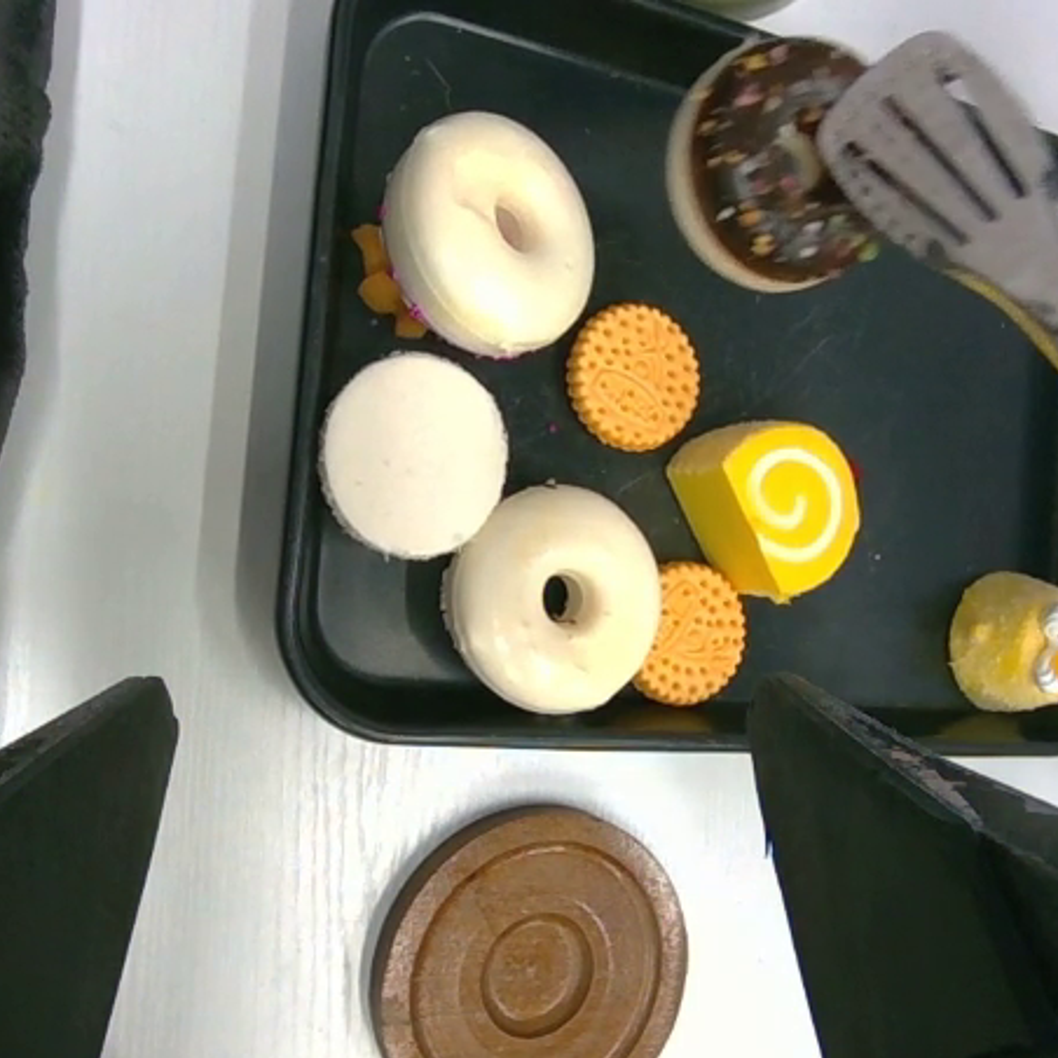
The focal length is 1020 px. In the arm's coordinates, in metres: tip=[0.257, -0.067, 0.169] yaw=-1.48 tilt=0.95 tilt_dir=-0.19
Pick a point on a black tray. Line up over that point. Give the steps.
Black tray: at (881, 356)
Going straight down, the gripper lands at: (281, 642)
Gap right in the image ≈ 0.236 m
Gap up in the image ≈ 0.100 m
Image right, in the arm's axes = (cos(yaw), sin(yaw)) = (cos(-1.48), sin(-1.48)) = (0.091, -0.996)
Image up, in the arm's axes = (-sin(yaw), cos(yaw)) = (0.996, 0.091)
Move = gap right × image right + gap up × image up = 0.236 × (0.091, -0.996) + 0.100 × (0.996, 0.091) = (0.121, -0.226) m
New position = tip + move = (0.257, -0.067) + (0.121, -0.226) = (0.378, -0.293) m
Length of the move = √(0.121² + (-0.226)²) = 0.256 m
Lined up already (within 0.02 m)? 0.256 ≥ 0.02, so no
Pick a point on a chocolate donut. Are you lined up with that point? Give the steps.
Chocolate donut: at (775, 232)
Going straight down, the gripper lands at: (281, 642)
Gap right in the image ≈ 0.128 m
Gap up in the image ≈ 0.111 m
Image right, in the arm's axes = (cos(yaw), sin(yaw)) = (cos(-1.48), sin(-1.48)) = (0.091, -0.996)
Image up, in the arm's axes = (-sin(yaw), cos(yaw)) = (0.996, 0.091)
Move = gap right × image right + gap up × image up = 0.128 × (0.091, -0.996) + 0.111 × (0.996, 0.091) = (0.122, -0.117) m
New position = tip + move = (0.257, -0.067) + (0.122, -0.117) = (0.379, -0.184) m
Length of the move = √(0.122² + (-0.117)²) = 0.169 m
Lined up (within 0.02 m)? 0.169 ≥ 0.02, so no
